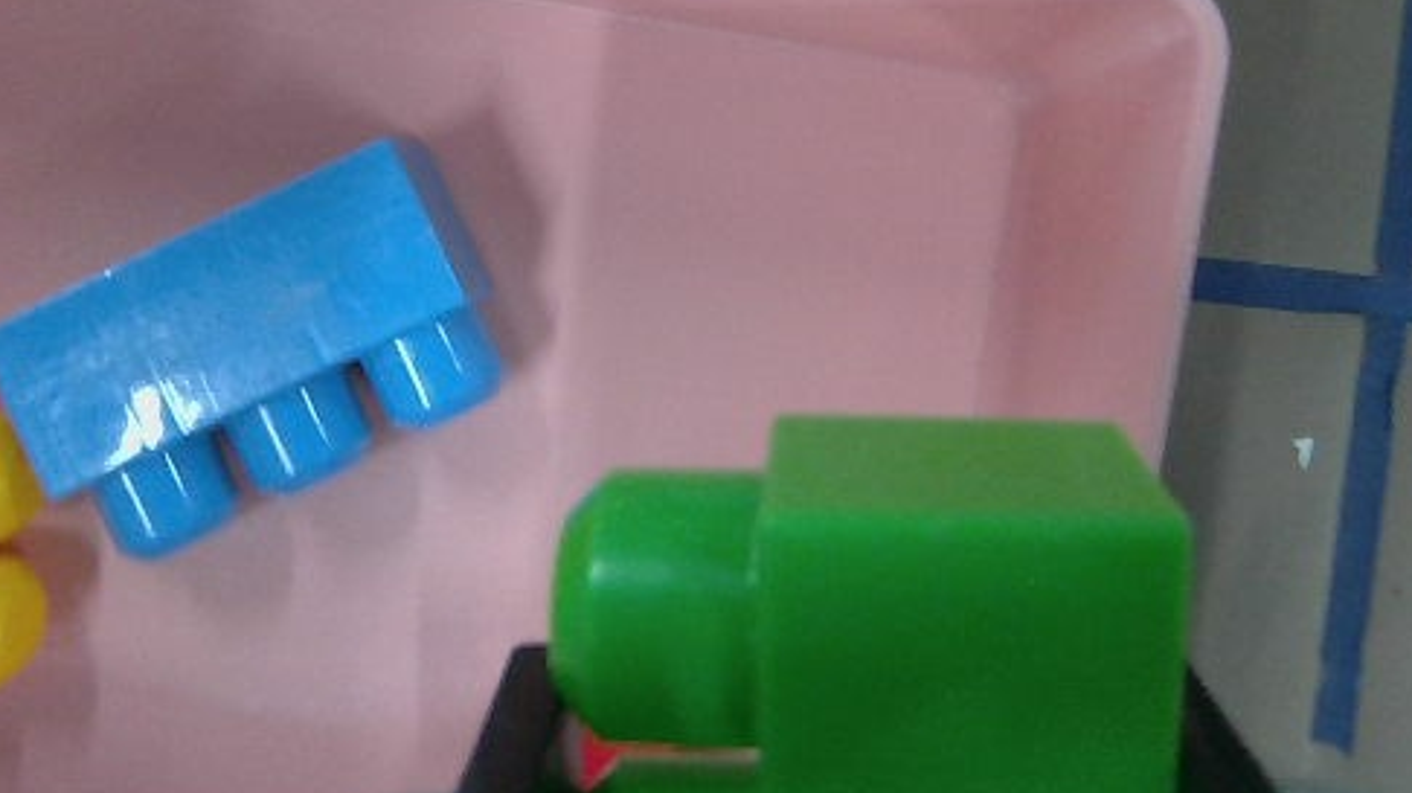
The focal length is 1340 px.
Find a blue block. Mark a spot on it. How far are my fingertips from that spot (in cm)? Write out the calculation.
Where the fingertips would meet: at (840, 713), depth: about 16.0 cm
Blue block: at (225, 335), depth: about 27.1 cm
Forward = object depth - fingertip depth = 27.1 - 16.0 = 11.1 cm
Right of the fingertips: about -11.7 cm
Down from the fingertips: about -3.5 cm
Distance = sqrt(forward^2 + right^2 + down^2) = sqrt(11.1^2 + (-11.7)^2 + (-3.5)^2) = 16.5 cm
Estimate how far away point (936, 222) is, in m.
0.307
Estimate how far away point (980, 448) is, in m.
0.140
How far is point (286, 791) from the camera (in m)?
0.312
